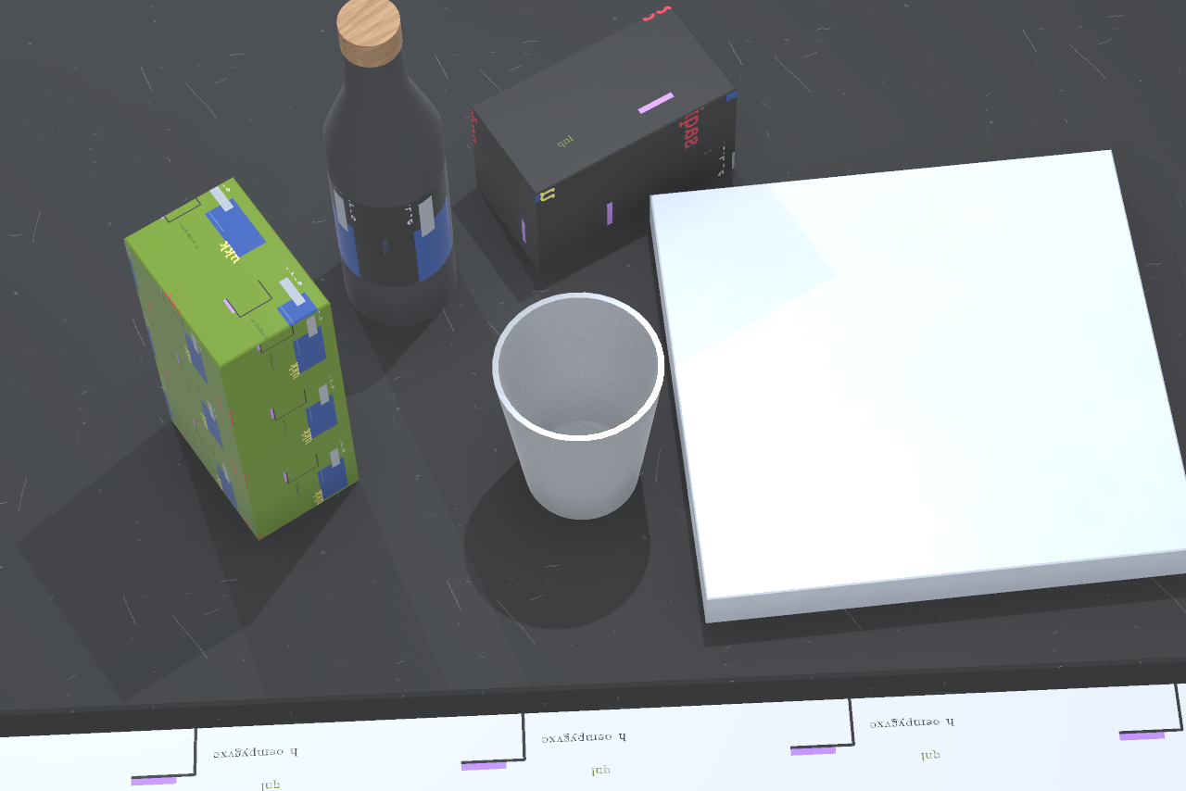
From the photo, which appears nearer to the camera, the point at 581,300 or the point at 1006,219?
the point at 581,300

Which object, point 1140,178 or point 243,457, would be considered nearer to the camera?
point 243,457

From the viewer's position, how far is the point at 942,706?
2.48 meters

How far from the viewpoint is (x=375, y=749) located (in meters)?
2.47

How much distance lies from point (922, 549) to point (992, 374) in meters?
0.11

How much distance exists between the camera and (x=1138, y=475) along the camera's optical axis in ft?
5.30

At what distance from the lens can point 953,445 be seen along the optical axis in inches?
63.96

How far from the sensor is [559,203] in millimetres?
1667

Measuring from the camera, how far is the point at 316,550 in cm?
163.2

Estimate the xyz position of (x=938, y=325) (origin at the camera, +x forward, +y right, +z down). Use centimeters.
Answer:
(166.0, 17.9, -3.6)

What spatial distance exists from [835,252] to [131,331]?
14.77 inches

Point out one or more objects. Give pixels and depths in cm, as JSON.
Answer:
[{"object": "bottle", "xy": [387, 176], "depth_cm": 157.5}, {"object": "cup", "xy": [579, 392], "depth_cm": 164.3}]

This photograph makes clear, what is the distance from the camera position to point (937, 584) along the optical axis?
159.8 cm

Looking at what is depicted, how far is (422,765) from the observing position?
2466 millimetres

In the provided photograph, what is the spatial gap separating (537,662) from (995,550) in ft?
0.77

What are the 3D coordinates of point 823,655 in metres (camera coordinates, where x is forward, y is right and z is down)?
(1.598, 0.115, 0.130)

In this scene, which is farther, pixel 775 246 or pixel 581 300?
pixel 775 246

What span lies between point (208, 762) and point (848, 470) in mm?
983
